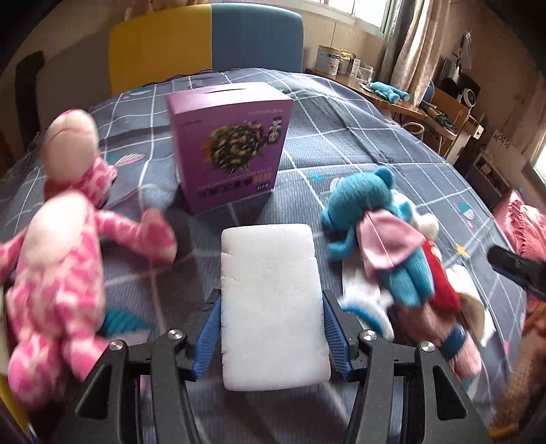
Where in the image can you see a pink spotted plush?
(57, 273)

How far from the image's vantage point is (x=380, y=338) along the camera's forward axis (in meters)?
0.072

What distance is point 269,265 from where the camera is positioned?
11.7cm

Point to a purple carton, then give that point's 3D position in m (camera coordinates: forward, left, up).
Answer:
(232,146), at (0.164, 0.033, 0.078)

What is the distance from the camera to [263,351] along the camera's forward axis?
95 millimetres

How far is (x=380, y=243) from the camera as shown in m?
0.165

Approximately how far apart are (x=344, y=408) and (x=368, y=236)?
0.143 metres

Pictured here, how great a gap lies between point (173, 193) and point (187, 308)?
13.2cm

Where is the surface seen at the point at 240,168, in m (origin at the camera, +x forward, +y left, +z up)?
(0.189, 0.030, 0.066)

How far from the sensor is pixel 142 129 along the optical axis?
0.327 metres

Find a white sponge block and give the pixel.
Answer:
[271,307]

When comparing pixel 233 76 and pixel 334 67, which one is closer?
pixel 233 76

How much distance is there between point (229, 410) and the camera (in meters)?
0.111

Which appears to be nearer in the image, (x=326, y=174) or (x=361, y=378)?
(x=361, y=378)

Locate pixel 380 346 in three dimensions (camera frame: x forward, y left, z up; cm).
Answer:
(6.7, -4.4, -4.3)

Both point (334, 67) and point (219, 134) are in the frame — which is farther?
point (334, 67)

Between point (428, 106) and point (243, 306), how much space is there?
1815 mm

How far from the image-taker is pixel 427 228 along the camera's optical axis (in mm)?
195

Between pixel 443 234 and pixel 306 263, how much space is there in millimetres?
289

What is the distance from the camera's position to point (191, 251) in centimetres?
16.9

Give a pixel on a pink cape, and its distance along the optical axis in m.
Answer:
[369, 218], 0.178 m
